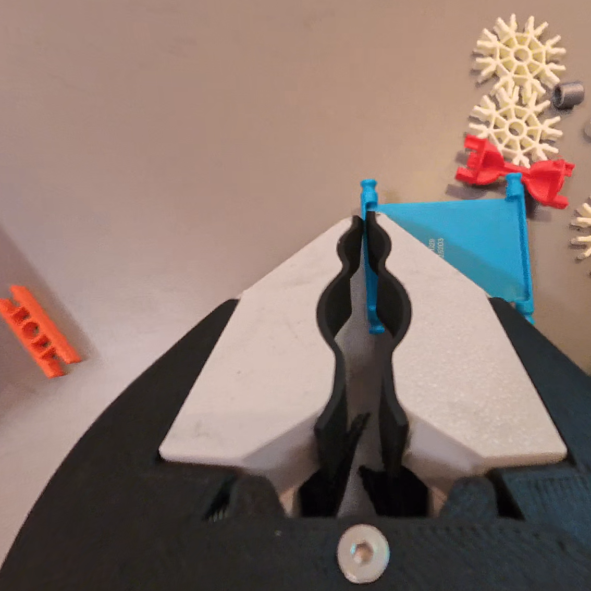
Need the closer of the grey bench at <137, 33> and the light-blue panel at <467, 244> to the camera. light-blue panel
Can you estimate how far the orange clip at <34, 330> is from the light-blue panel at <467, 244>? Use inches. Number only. 6.6
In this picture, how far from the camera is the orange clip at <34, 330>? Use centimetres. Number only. 18.4
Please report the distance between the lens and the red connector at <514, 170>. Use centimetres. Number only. 14.3
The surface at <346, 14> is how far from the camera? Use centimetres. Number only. 17.3
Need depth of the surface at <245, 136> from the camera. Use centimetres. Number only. 17.6
